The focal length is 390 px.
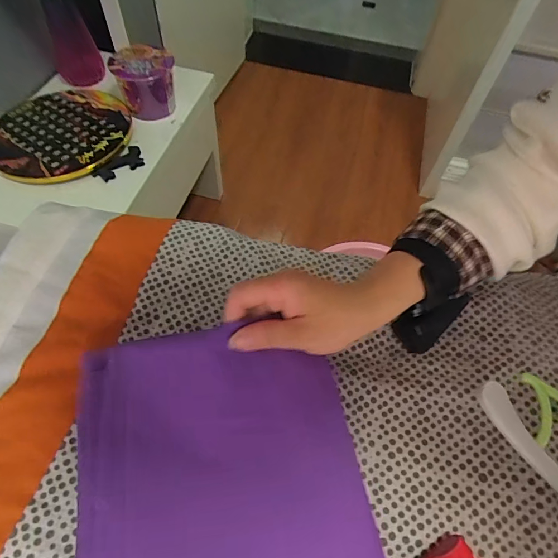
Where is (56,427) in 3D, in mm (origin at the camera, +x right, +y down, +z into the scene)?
(-178, 119, 309)

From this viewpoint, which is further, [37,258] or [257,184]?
[257,184]

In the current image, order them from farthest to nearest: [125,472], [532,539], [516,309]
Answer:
[516,309] > [532,539] > [125,472]

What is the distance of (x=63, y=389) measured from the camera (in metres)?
0.321

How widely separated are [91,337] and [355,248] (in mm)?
799

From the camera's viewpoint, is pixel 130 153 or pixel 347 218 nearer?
pixel 130 153

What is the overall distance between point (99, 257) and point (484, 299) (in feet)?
1.232

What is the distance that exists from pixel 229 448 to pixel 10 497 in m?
0.175

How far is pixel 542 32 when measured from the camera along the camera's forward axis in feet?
4.261

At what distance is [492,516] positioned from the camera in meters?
0.284

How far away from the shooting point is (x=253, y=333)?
27.2 cm

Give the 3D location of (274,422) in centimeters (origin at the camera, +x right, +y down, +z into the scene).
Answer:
(-0.3, 9.6, 25.8)

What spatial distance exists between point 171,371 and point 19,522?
15.5 centimetres

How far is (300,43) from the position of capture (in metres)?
1.773

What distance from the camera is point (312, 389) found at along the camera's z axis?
0.868 feet

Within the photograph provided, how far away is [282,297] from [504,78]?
45.08 inches

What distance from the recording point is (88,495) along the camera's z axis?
0.251 metres

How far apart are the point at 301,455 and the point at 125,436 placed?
0.118 meters

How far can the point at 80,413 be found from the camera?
0.297 metres

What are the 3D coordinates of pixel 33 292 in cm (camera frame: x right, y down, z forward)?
(-23.3, 1.2, 36.5)

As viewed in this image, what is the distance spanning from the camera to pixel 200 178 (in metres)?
1.233

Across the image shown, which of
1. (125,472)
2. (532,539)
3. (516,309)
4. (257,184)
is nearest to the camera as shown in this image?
(125,472)

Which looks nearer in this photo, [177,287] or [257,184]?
[177,287]
